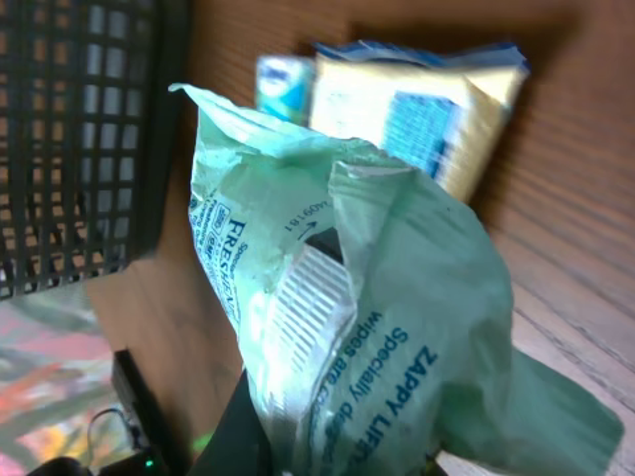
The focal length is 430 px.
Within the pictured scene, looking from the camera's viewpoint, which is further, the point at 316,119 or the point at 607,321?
the point at 316,119

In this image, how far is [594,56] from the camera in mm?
181

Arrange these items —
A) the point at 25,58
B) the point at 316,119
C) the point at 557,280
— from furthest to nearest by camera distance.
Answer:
the point at 25,58 > the point at 316,119 > the point at 557,280

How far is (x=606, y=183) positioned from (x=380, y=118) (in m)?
0.101

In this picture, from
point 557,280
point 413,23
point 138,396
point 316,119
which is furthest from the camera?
point 138,396

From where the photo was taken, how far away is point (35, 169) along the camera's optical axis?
387mm

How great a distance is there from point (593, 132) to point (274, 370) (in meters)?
0.179

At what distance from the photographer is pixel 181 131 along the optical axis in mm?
464

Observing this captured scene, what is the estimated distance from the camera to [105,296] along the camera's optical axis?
2.434ft

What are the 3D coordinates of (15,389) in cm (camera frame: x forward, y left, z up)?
(96.5, 71.0, -35.6)

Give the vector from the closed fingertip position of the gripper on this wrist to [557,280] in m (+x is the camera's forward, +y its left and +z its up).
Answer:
(0.103, -0.113, 0.015)

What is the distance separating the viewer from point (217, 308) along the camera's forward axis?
43.7 centimetres

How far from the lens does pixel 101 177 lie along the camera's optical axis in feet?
1.426

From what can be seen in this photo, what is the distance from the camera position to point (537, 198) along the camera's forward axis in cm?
20.1

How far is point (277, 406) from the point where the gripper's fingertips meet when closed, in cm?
2.8

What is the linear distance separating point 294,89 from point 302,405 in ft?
0.819

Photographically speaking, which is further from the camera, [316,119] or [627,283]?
[316,119]

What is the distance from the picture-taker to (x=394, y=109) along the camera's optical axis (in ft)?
0.679

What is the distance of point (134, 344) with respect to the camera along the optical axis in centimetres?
64.4

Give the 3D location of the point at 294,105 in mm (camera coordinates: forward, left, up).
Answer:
(283, 16, 88)

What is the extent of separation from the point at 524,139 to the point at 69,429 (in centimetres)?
132.0

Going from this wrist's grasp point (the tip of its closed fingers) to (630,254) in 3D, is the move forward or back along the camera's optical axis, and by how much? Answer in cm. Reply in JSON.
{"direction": "forward", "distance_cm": 8.2}

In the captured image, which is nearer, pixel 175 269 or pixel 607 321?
pixel 607 321

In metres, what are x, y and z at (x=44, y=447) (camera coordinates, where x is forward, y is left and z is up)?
(1.102, 0.730, -0.561)

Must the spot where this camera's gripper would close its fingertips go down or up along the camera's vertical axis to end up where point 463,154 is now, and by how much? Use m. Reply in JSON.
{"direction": "up", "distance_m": 0.072}

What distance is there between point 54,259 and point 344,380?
47.6cm

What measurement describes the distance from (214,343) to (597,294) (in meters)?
0.357
